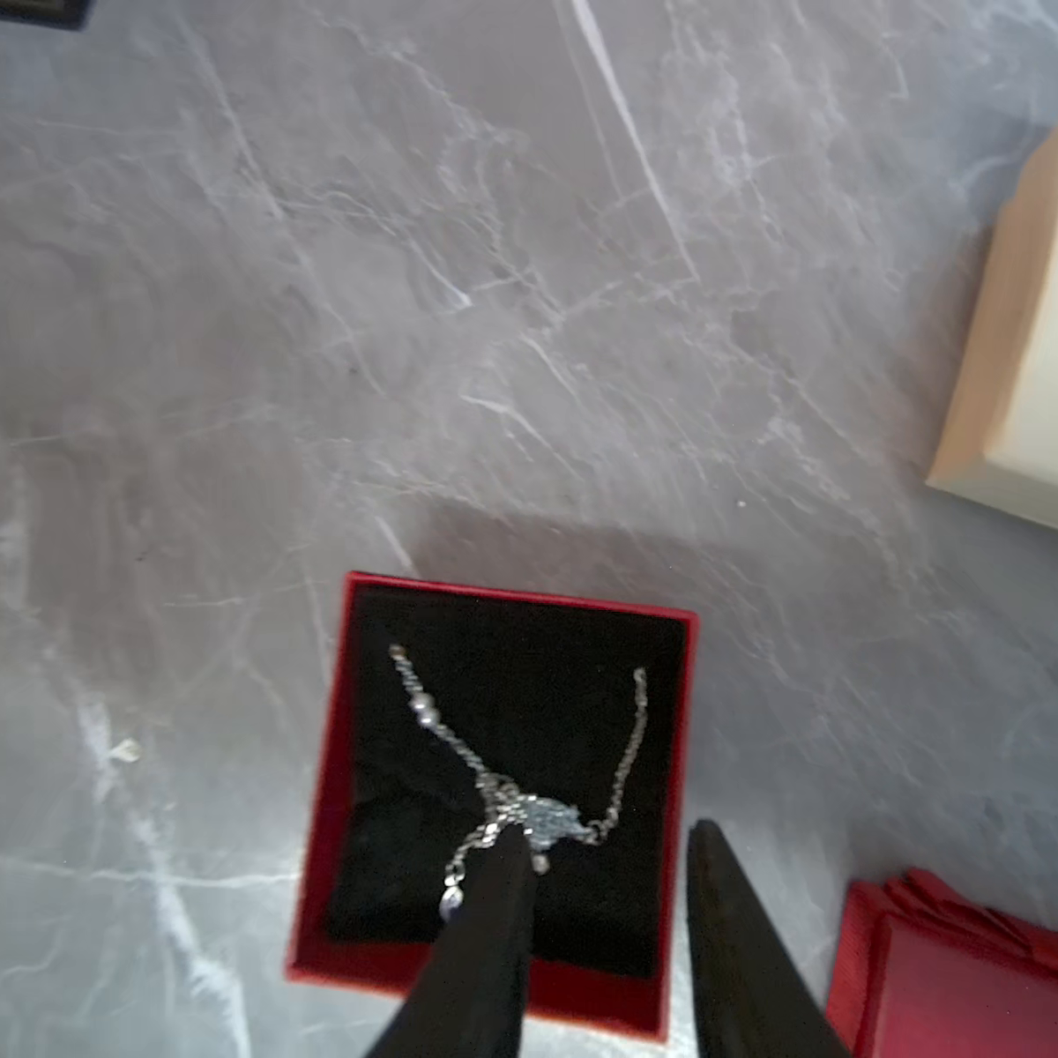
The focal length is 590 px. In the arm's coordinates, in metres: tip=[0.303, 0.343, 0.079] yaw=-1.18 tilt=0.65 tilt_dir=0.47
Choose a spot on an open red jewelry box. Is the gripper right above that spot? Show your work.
Open red jewelry box: pixel (330, 778)
Going straight down, the gripper lands at: (623, 787)
Error right in the image ≈ -0.065 m
Error up in the image ≈ 0.002 m
Image right, in the arm's axes = (cos(yaw), sin(yaw)) = (cos(-1.18), sin(-1.18)) = (0.381, -0.925)
Image up, in the arm's axes = (-sin(yaw), cos(yaw)) = (0.925, 0.381)
Move = error right · image right + error up · image up = -0.065 · (0.381, -0.925) + 0.002 · (0.925, 0.381) = (-0.023, 0.061) m
New position = tip + move = (0.303, 0.343) + (-0.023, 0.061) = (0.280, 0.404) m
Distance to move = √((-0.023)² + 0.061²) = 0.065 m
Lined up (within 0.02 m)? 0.065 ≥ 0.02, so no
